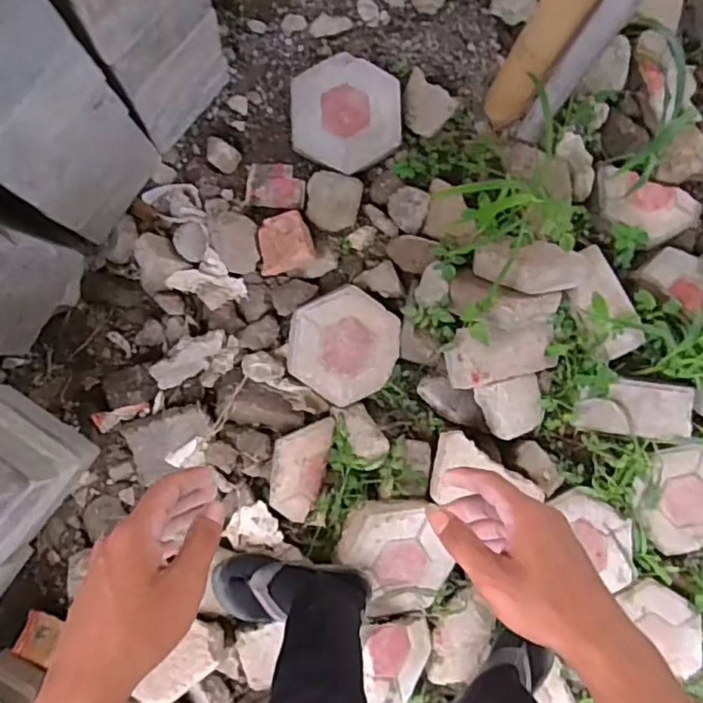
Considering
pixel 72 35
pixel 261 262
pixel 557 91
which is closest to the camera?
pixel 72 35

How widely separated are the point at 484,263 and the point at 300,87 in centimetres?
46.4

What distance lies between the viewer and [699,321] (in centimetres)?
106.4

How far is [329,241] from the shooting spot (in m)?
1.130

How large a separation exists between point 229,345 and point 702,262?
90.9cm

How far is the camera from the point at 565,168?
113.0 centimetres

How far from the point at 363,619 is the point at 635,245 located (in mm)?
842

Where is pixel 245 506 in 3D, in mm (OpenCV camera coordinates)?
(-191, 278, 1081)

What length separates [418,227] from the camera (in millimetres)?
1118

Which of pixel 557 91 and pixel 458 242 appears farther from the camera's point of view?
pixel 458 242

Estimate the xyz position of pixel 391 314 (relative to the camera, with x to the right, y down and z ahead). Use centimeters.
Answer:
(7.3, -6.9, 110.4)

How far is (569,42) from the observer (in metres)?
0.936

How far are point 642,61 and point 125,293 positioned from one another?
1.080 metres

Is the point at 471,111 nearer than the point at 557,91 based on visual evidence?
No

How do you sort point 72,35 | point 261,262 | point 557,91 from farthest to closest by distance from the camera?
point 261,262, point 557,91, point 72,35

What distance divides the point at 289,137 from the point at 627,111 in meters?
0.665

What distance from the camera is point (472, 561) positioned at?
388 millimetres

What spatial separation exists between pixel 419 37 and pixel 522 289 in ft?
1.742

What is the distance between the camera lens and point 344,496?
3.579ft

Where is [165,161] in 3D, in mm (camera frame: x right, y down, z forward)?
(-350, -358, 1135)

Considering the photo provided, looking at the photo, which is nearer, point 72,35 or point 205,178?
point 72,35

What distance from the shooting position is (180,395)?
1113 mm

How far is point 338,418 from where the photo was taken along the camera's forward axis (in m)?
1.111
